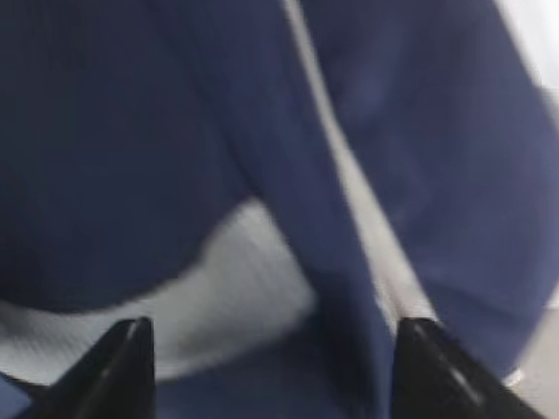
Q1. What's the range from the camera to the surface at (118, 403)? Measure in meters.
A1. about 0.093 meters

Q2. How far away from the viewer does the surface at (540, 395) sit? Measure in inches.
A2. about 56.8 inches

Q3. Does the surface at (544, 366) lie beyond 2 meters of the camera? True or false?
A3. false

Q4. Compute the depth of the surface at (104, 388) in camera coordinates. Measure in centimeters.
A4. about 9.0 centimeters

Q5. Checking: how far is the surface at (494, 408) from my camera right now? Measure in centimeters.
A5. about 8.7 centimeters

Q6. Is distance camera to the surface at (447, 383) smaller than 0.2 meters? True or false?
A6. true

